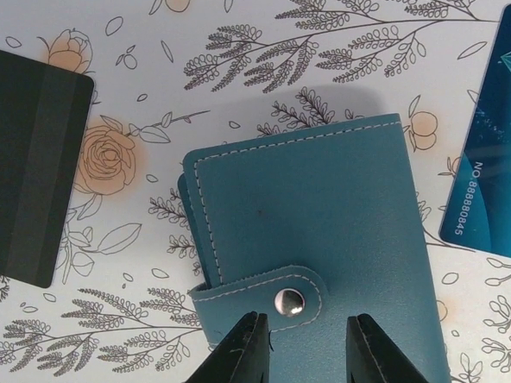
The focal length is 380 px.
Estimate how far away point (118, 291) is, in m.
0.15
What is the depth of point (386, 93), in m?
0.13
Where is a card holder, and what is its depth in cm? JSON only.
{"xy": [299, 197], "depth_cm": 11.8}
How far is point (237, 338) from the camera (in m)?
0.07
